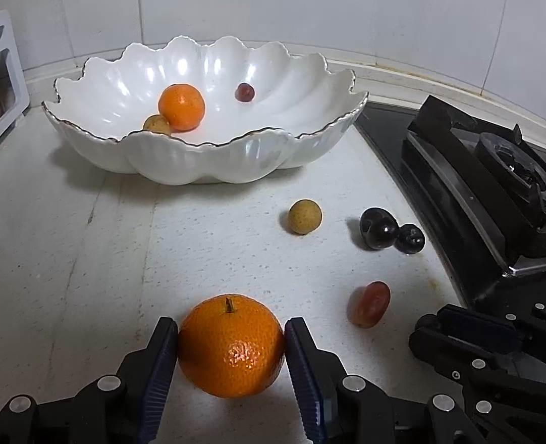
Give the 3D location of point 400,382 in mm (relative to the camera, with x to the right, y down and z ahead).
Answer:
(72, 84, 142)

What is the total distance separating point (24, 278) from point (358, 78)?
0.474 metres

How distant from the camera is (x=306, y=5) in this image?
1.149 feet

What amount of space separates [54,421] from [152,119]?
9.40 inches

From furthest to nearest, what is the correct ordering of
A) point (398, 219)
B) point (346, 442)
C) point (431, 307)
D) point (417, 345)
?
point (398, 219) > point (431, 307) > point (417, 345) > point (346, 442)

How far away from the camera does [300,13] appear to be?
358 millimetres

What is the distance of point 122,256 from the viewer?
0.585 feet

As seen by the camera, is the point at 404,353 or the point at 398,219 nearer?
the point at 404,353

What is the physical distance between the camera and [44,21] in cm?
27.6

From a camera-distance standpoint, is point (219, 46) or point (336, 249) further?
point (219, 46)

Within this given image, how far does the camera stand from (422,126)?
0.301 m

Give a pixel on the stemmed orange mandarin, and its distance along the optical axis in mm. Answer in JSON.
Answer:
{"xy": [230, 344], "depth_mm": 105}

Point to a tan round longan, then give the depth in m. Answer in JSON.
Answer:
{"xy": [305, 217], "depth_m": 0.199}

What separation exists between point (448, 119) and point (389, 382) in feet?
0.924

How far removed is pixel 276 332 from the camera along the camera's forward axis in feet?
0.383

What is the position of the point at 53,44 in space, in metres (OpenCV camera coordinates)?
(-0.298, -0.265, 0.305)

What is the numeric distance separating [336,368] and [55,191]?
251mm

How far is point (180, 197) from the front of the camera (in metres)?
0.223

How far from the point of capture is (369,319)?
15.8 cm
